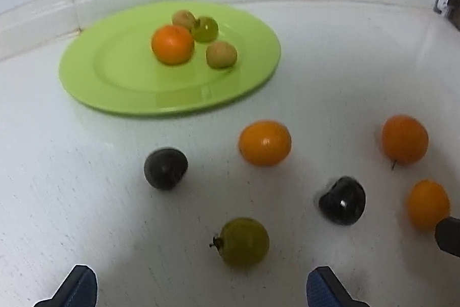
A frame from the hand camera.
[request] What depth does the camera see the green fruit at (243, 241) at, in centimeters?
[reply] approx. 16.0 cm
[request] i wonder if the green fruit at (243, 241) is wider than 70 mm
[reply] nope
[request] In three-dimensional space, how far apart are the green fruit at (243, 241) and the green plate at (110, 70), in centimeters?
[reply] approx. 22.0 cm
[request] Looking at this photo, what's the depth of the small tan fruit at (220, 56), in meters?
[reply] approx. 0.264 m
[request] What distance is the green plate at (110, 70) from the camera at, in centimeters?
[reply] approx. 28.3 cm
